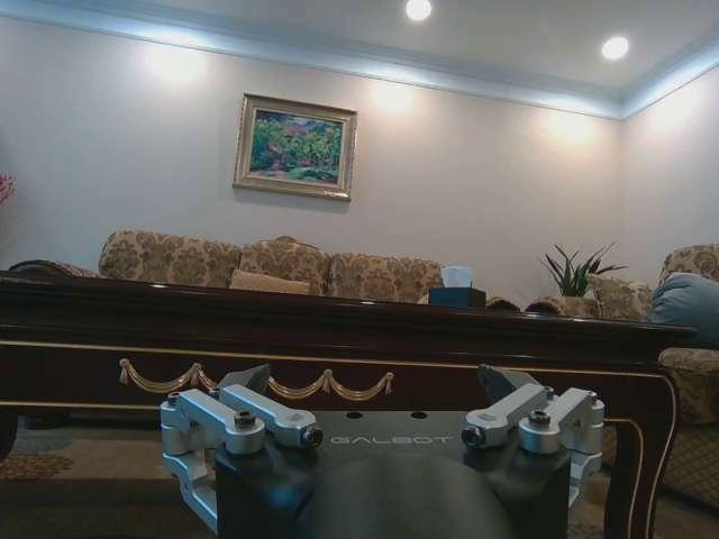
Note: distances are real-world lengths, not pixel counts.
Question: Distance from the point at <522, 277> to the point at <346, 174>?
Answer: 1.50 metres.

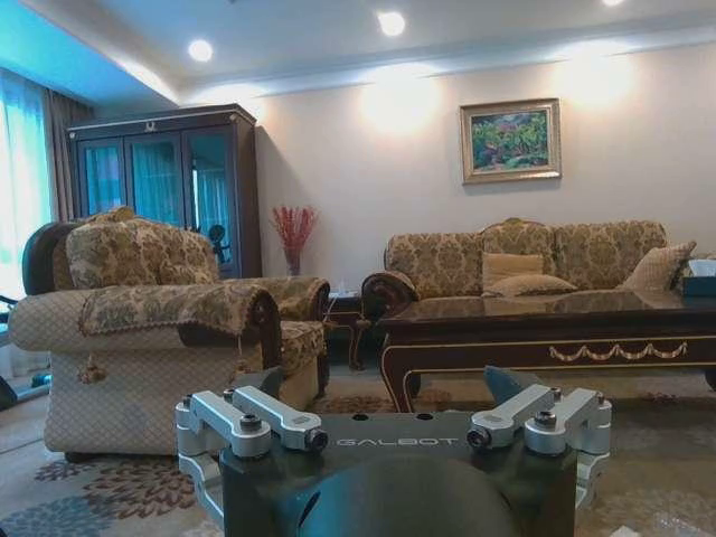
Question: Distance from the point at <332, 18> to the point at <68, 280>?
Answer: 2.63 metres.

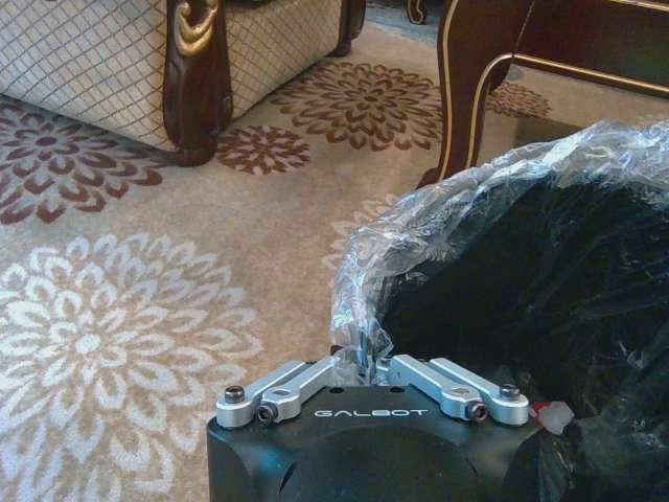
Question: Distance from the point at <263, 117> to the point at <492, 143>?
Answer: 0.61 metres.

